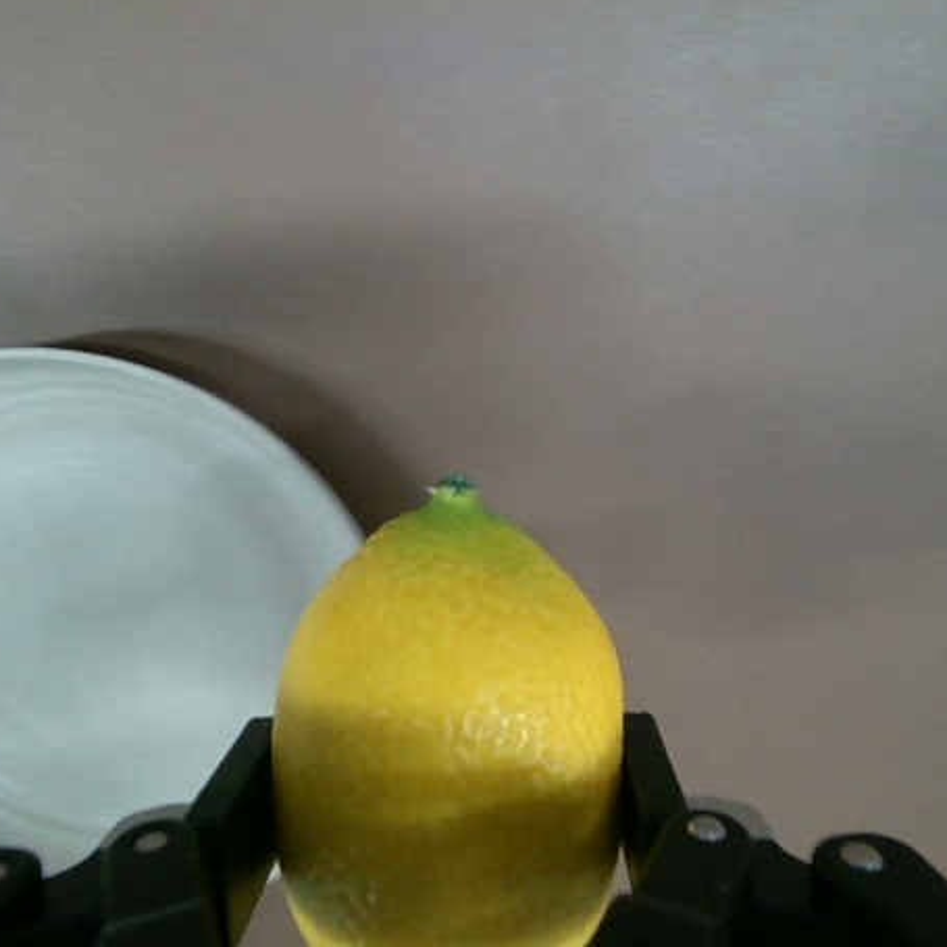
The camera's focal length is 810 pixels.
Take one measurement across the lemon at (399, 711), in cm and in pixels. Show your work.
Actual size ≈ 5.6 cm
Edge pixels: (277, 711), (621, 711)
Apparent size = 621 − 277 = 344 px
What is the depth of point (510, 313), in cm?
24.1
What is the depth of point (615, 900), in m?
0.091
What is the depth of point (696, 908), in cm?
9.2
